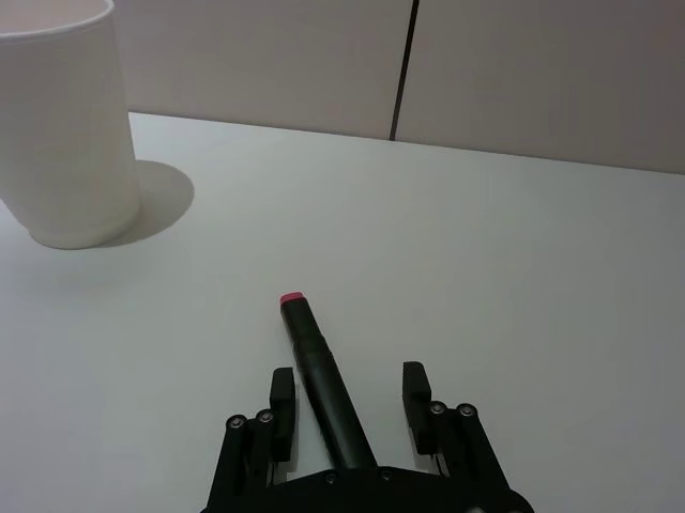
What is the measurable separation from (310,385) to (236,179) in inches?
7.50

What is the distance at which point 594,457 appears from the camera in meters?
0.18

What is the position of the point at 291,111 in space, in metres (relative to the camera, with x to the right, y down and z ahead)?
(-0.041, -0.125, 0.362)

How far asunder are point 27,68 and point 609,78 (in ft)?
1.21

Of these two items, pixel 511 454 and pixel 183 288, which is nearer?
pixel 511 454

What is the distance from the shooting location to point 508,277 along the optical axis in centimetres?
25.3

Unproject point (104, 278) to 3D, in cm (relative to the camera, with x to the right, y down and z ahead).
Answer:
(-13.4, 1.2, 23.9)

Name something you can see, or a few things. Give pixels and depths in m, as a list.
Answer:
- pen holder [58,128]: 0.196 m

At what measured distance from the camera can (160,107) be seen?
0.37m

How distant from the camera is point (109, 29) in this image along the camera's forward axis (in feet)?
0.63

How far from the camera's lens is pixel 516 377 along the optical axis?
20.6 centimetres

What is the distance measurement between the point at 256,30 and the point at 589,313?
299mm

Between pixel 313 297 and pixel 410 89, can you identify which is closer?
pixel 313 297

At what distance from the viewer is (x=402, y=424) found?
0.615 feet

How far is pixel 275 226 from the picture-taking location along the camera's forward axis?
27.6 centimetres

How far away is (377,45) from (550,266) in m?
0.20

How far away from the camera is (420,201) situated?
298 mm

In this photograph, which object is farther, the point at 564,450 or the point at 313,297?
the point at 313,297
